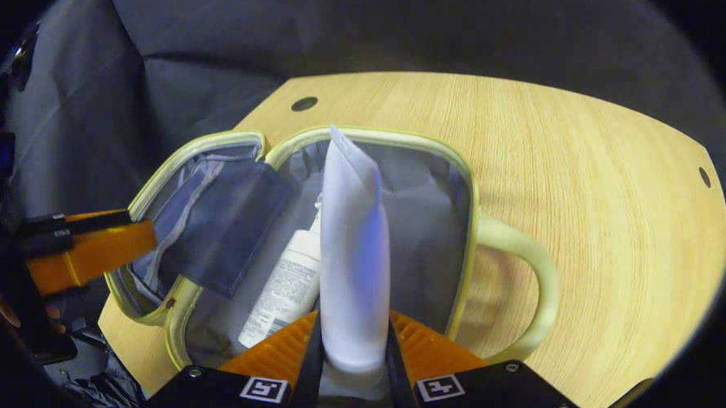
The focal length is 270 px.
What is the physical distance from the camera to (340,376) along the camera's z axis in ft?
0.33

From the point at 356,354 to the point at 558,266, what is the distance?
192mm

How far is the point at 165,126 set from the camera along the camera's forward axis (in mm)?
547

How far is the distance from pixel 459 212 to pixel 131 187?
2.513 ft

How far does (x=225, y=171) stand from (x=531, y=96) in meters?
0.47

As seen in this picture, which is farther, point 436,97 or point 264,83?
point 264,83

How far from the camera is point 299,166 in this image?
0.27 m

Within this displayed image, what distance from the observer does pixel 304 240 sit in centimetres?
20.4

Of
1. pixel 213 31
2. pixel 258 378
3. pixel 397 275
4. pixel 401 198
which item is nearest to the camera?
pixel 258 378

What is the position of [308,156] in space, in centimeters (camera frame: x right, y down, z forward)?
(-5.7, -5.7, 26.4)

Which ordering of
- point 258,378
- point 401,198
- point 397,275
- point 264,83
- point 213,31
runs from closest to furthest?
point 258,378 → point 397,275 → point 401,198 → point 213,31 → point 264,83

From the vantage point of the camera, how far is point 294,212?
0.26 meters

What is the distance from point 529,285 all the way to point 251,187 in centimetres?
27.0

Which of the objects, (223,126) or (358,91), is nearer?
(358,91)

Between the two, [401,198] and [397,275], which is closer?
[397,275]

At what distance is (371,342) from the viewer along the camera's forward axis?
4.11 inches

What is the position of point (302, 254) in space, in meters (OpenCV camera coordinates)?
(-0.047, 0.045, 0.197)

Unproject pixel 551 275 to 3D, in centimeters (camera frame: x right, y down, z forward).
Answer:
(14.1, 6.0, 14.9)

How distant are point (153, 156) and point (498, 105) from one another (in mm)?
799

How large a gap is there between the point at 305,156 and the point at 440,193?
0.468 feet

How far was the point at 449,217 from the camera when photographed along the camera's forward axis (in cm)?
21.9

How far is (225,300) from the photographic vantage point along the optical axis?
0.655ft

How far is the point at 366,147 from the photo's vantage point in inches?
9.42
